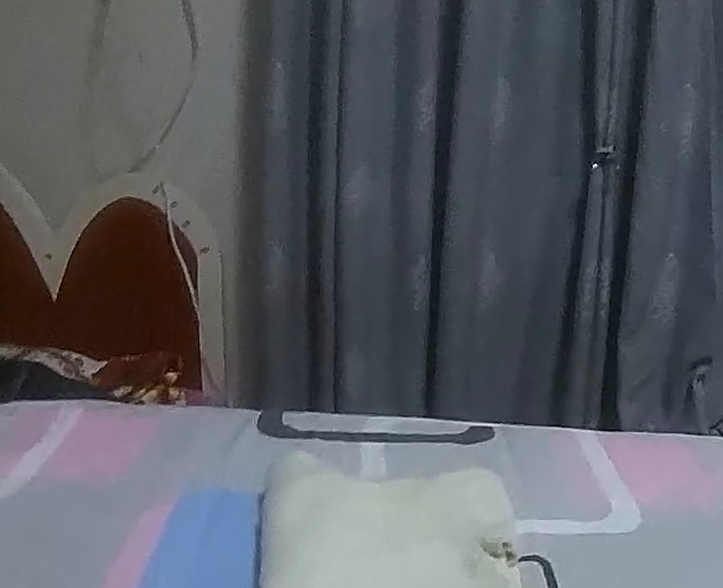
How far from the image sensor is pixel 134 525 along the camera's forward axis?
0.647 metres

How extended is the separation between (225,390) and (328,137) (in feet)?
1.868

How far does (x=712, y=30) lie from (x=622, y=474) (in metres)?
1.104

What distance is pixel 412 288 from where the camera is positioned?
162.2cm

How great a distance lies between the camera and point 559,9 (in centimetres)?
153.6

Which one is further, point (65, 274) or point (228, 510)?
point (65, 274)

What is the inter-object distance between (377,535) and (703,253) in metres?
1.207

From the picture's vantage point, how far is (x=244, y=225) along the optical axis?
1702 millimetres

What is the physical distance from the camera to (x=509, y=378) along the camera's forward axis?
168.1 cm

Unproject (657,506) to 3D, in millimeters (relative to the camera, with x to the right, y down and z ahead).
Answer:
(262, 183, 684)

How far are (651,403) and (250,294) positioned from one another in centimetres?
84.5

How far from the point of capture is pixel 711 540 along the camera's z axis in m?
0.626

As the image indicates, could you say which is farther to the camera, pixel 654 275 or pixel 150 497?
pixel 654 275

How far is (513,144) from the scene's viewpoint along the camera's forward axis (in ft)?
5.190

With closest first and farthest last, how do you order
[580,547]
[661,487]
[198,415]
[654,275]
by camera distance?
[580,547]
[661,487]
[198,415]
[654,275]

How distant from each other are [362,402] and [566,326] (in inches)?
17.29

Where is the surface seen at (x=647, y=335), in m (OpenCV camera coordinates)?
(0.564, 0.071, 1.582)

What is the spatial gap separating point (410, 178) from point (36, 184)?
0.808 m

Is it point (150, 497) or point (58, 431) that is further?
point (58, 431)

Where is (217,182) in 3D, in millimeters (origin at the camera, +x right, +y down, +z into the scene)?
(-297, -238, 1700)

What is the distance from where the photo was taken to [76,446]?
77.7 centimetres

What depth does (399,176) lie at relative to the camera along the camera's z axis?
1580 mm

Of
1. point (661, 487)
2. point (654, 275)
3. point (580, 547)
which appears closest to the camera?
point (580, 547)
